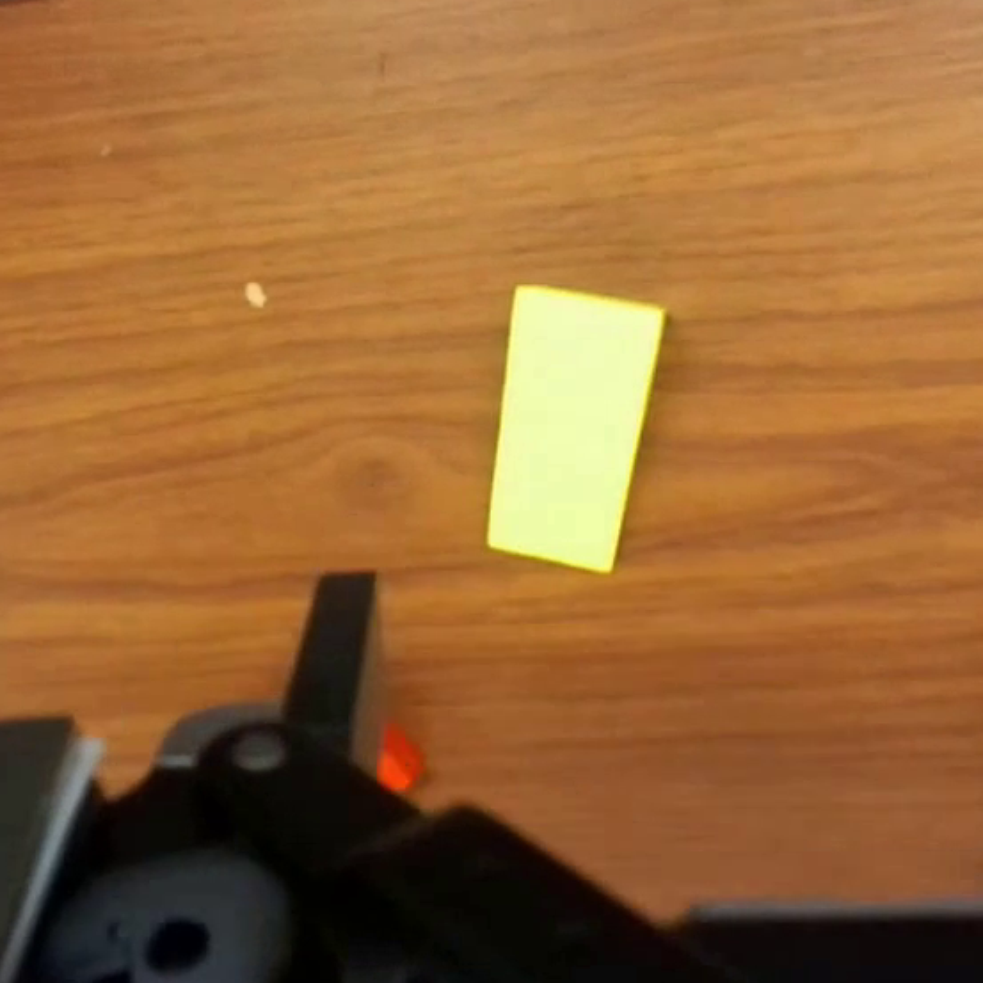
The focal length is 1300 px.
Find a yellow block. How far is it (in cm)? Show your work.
Location: (585, 336)
Opposite edges: (546, 559), (591, 296)
Span in pixels = sqrt((591 - 546)**2 + (559 - 296)**2) = 267 px
Physical span ~ 6.3 cm
Distance = focal length * physical span / span in pixels = 1300 * 6.3 / 267 = 30.7 cm
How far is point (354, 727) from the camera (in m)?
0.125
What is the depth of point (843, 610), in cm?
30.4
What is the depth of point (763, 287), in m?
0.296
